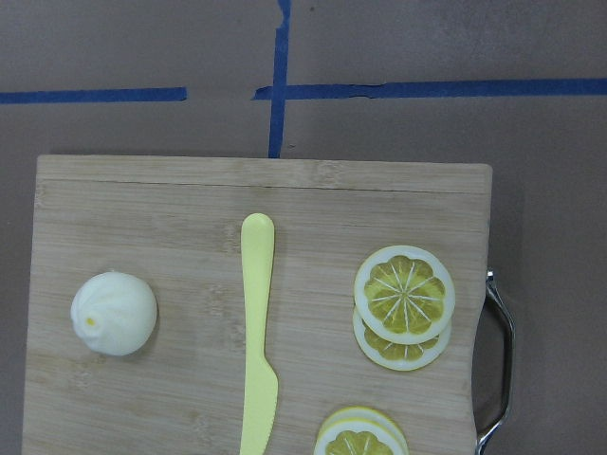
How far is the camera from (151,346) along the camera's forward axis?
314 mm

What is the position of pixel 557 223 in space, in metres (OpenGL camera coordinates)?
(0.153, 0.002, -0.265)

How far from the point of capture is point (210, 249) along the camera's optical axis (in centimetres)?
30.3

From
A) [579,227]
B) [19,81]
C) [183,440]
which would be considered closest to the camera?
[579,227]

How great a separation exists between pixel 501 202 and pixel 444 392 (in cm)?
12.2

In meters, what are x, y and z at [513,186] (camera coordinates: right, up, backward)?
(0.129, 0.025, -0.271)

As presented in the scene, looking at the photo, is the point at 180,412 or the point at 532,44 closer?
the point at 532,44

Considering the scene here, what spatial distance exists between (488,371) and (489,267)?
6.4 centimetres

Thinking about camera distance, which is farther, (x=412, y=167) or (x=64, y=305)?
(x=64, y=305)

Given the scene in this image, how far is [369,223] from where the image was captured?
0.276m

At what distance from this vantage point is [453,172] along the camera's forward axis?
264 mm

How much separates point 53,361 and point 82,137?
175mm

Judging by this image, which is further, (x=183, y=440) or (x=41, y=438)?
(x=41, y=438)

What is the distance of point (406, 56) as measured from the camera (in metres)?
0.288

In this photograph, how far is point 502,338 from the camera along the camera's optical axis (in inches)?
10.62

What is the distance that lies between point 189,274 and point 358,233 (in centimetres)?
12.2

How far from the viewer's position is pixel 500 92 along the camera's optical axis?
0.274m

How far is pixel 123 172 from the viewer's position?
322mm

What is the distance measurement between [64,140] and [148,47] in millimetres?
101

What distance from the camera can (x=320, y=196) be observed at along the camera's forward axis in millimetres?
284

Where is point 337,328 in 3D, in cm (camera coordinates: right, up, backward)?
(2.1, -6.5, -28.0)

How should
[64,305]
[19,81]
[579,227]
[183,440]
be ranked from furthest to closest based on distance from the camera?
1. [19,81]
2. [64,305]
3. [183,440]
4. [579,227]

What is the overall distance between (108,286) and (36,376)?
0.116m
